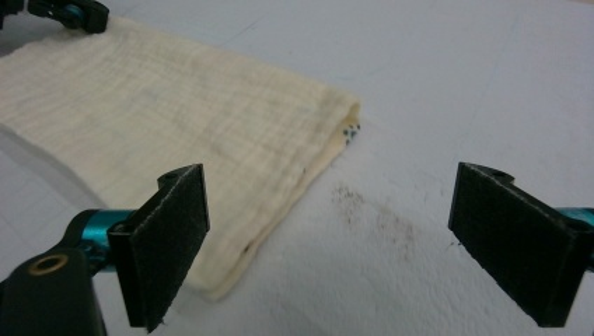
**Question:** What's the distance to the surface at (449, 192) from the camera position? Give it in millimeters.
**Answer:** 164 millimeters

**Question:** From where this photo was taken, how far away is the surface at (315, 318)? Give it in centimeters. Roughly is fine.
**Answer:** 13 centimeters

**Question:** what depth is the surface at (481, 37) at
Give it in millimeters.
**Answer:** 248 millimeters

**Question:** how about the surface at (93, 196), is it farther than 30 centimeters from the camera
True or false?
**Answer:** false

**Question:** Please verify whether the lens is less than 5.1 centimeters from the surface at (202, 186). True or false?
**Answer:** false

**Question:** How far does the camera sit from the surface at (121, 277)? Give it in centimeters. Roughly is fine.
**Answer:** 6 centimeters

